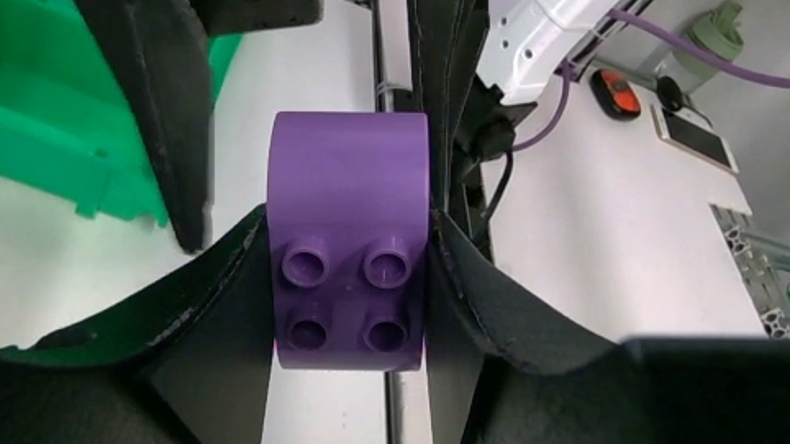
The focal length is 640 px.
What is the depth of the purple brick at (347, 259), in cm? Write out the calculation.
Real span ≈ 5.5 cm
Edges: (347, 112), (347, 369)
Span in pixels = 369 − 112 = 257 px
Distance = focal length × real span / span in pixels = 640 × 5.5 / 257 = 13.7 cm
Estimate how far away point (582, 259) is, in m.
0.70
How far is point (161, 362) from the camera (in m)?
0.06
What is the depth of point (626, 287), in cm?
70.9
